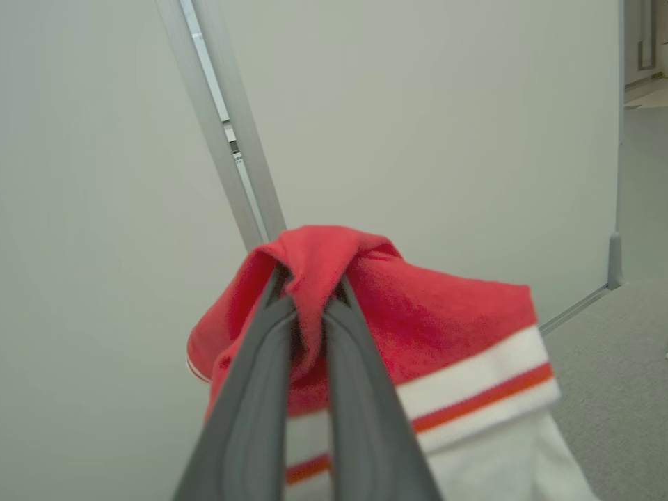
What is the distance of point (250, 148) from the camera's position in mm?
532

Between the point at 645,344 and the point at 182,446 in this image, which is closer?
the point at 645,344

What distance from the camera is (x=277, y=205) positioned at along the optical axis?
576mm

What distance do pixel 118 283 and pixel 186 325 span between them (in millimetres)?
128

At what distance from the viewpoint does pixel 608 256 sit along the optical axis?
1.07 m

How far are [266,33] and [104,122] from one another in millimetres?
275

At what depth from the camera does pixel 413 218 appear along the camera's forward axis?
2.340ft

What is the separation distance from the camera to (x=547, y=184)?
871 millimetres

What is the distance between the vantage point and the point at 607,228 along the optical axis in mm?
1030

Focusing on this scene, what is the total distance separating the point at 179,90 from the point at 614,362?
75.2cm

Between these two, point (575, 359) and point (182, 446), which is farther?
point (182, 446)

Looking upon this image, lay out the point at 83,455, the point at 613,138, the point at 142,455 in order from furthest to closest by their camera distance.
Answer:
the point at 613,138, the point at 142,455, the point at 83,455

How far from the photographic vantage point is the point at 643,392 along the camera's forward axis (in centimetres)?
47.4

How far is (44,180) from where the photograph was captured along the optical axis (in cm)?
41.6

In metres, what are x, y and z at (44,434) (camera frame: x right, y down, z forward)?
(-0.464, 0.299, 0.491)

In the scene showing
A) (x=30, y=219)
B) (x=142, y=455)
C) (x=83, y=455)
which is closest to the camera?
(x=30, y=219)

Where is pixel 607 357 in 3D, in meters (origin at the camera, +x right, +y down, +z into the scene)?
(0.408, 0.160, 0.546)

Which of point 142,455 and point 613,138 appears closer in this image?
point 142,455

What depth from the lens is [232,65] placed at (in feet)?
1.61

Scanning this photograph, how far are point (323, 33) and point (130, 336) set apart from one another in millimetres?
586

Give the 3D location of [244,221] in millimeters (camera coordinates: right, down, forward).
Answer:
(-150, -49, 557)

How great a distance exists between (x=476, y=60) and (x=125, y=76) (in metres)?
0.64

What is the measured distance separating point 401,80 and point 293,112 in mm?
220
